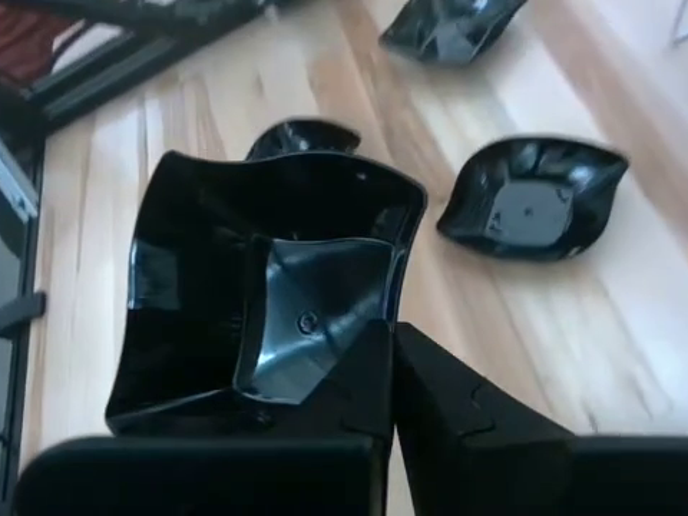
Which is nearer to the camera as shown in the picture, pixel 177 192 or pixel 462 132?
pixel 177 192

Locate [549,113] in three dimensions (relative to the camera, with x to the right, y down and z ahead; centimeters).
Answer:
(14.5, -10.2, 32.6)

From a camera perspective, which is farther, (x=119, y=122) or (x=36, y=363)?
(x=119, y=122)

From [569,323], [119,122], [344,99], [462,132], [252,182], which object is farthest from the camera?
[119,122]

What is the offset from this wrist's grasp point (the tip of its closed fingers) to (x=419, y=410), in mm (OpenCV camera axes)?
(1, 7, -32)

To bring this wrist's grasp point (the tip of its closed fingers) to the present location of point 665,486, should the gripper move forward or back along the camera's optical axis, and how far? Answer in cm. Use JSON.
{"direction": "back", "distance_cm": 7.3}

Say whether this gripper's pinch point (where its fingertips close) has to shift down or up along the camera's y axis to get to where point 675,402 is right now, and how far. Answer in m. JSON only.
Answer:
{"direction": "down", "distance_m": 0.054}

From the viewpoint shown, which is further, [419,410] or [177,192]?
[177,192]

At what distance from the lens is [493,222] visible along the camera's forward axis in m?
0.293

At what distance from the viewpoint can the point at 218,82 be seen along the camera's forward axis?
1.555 ft

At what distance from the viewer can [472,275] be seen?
0.973 feet

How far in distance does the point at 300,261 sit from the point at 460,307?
182mm

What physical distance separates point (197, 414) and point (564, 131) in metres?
0.300

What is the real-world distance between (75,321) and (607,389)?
0.417 m

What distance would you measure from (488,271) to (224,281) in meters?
0.202

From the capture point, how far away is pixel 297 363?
0.414 ft

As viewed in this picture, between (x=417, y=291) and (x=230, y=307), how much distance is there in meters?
0.188

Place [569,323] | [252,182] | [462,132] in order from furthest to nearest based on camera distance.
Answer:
[462,132] → [569,323] → [252,182]

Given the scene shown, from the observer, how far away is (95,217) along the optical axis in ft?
1.513

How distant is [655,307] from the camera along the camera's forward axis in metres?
0.252

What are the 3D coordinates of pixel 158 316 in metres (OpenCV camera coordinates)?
(-0.053, 0.017, 0.133)

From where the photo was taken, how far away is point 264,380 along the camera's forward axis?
0.126 meters

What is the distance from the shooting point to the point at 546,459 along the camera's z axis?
3.9cm

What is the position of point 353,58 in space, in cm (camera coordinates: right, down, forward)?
(0.9, -18.3, 42.4)

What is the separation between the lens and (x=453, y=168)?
0.336 m

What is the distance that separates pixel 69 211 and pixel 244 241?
1.404ft

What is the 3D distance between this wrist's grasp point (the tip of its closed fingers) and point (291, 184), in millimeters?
51
